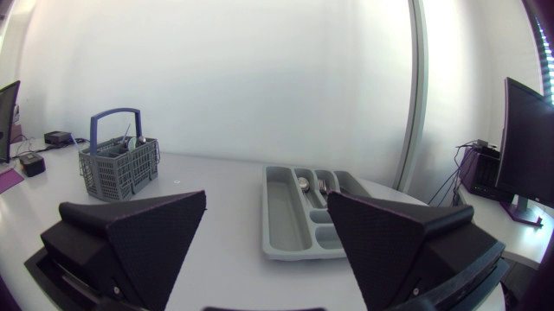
Guess how far the spot at (272, 117) is from the lens. Give it in m. Digits only.
0.786
Tell me the distance from the camera to the spot at (185, 111). Give it in m. Digits only.
0.765
Which is farther from the spot the photo was taken from, the spot at (179, 236) or the spot at (221, 230)?
spot at (221, 230)
